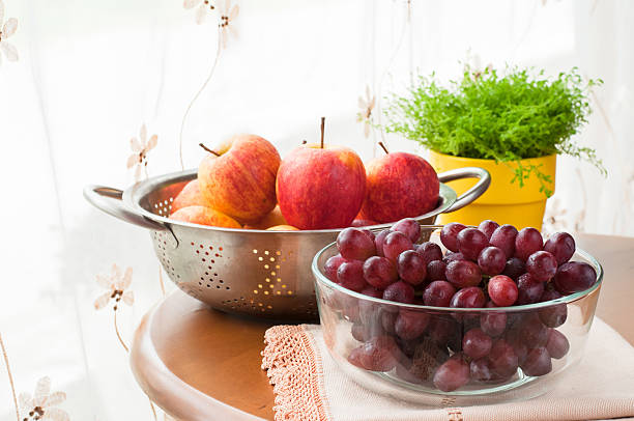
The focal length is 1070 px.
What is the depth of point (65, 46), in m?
1.08
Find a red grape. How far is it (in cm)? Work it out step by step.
Position in the image: (376, 355)
Edge pixels: (348, 360), (398, 349)
Apparent size = √((398 - 348)² + (360 - 349)²) = 51 px
Real size ≈ 3.4 cm
Depth = focal length × real size / apparent size = 1070 × 3.4 / 51 = 71.3 cm
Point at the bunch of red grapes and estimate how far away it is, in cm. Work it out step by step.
Position in the image: (457, 285)
Edge pixels: (339, 300), (587, 287)
Apparent size = √((587 - 339)² + (300 - 287)²) = 248 px
Real size ≈ 16.5 cm
Depth = focal length × real size / apparent size = 1070 × 16.5 / 248 = 71.2 cm
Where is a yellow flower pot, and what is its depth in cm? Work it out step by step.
Position in the image: (499, 191)
Edge pixels: (436, 171), (553, 192)
Apparent size = √((553 - 436)² + (192 - 171)²) = 119 px
Real size ≈ 12.0 cm
Depth = focal length × real size / apparent size = 1070 × 12.0 / 119 = 107.9 cm
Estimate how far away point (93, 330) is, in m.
1.19
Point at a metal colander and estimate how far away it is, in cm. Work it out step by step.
Position in the image: (242, 251)
Edge pixels: (84, 195), (476, 198)
Apparent size = √((476 - 84)² + (198 - 195)²) = 392 px
Real size ≈ 31.3 cm
Depth = focal length × real size / apparent size = 1070 × 31.3 / 392 = 85.4 cm
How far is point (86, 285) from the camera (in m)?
1.16
